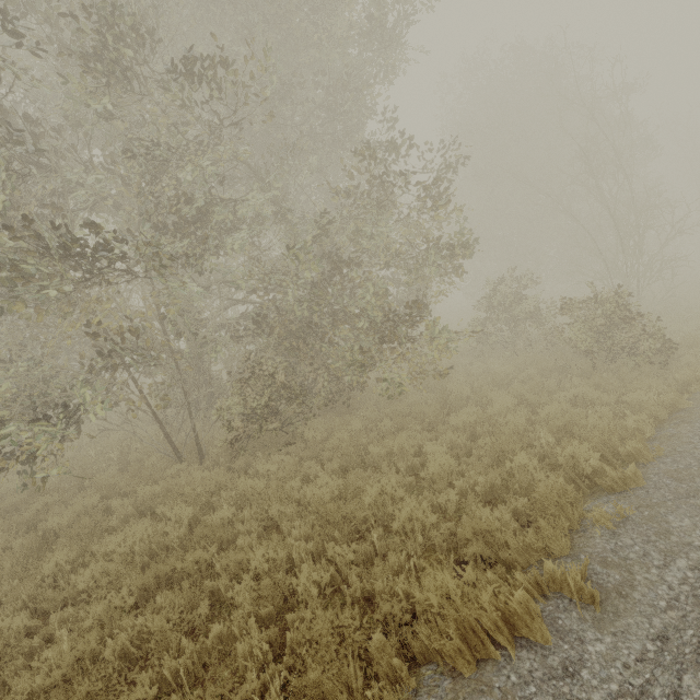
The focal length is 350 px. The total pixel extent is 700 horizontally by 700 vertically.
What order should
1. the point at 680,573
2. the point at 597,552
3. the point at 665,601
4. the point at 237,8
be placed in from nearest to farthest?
the point at 665,601
the point at 680,573
the point at 597,552
the point at 237,8

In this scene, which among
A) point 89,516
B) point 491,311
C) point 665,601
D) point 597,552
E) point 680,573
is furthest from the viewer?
point 491,311

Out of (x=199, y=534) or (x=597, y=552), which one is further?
(x=199, y=534)

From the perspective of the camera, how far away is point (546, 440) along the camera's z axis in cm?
666

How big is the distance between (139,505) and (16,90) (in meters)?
11.1

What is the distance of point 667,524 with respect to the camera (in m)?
3.92

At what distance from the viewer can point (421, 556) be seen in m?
4.86

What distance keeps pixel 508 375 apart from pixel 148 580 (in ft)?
30.8

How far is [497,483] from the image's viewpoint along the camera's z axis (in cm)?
566

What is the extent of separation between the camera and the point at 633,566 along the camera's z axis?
351 cm

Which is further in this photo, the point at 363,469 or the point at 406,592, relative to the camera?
the point at 363,469

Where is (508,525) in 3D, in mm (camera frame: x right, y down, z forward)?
(2152, 2390, 4766)

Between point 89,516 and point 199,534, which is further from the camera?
point 89,516

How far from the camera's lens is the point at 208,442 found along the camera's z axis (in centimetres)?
1031

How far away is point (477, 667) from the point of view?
295 cm

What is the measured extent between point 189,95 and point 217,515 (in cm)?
718

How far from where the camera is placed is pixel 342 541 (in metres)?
4.74

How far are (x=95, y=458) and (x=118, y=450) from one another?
56cm

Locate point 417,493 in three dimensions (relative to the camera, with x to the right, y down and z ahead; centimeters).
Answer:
(121, 258, 628)

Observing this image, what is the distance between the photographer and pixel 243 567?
4.86 meters

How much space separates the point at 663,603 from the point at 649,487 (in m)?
1.91
